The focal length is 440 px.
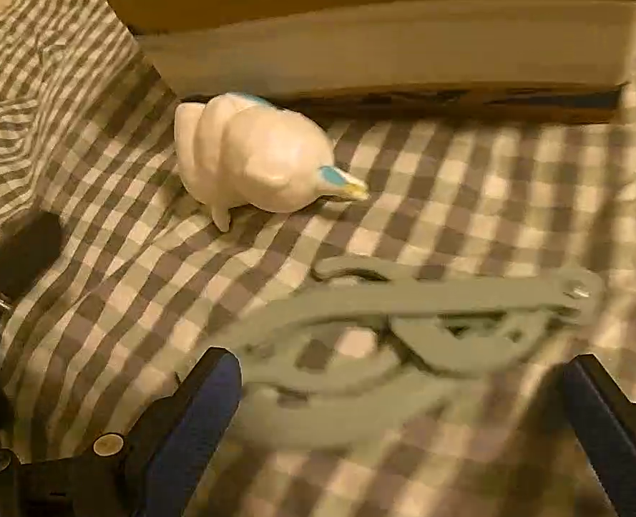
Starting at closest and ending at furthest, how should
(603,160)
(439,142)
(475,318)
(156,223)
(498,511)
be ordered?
(498,511) < (475,318) < (603,160) < (439,142) < (156,223)

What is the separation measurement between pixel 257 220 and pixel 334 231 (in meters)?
0.034

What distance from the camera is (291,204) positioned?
15.8 centimetres

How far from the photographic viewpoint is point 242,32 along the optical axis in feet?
0.506

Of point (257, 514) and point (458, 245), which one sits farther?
point (458, 245)

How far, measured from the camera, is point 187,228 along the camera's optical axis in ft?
0.599

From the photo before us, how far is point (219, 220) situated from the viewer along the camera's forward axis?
180 mm

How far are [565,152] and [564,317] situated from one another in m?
0.076

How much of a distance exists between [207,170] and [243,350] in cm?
7.0

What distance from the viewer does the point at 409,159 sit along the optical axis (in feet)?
0.562

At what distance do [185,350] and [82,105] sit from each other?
216 mm

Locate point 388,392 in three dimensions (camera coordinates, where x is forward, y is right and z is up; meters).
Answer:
(0.113, 0.018, -0.036)

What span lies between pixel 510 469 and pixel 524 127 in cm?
13.4

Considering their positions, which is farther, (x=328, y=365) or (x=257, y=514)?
(x=328, y=365)

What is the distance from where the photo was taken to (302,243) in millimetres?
163

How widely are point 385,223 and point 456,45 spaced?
0.230 ft

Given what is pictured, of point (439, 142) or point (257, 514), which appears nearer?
point (257, 514)

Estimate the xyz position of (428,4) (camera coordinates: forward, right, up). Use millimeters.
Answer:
(124, 33, 83)

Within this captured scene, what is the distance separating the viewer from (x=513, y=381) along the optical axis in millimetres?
109

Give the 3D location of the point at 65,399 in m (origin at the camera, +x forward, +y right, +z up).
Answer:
(0.147, -0.102, -0.055)

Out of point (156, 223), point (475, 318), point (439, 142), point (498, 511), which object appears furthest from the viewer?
point (156, 223)

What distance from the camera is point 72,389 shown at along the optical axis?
14.8 cm

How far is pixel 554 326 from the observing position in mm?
114
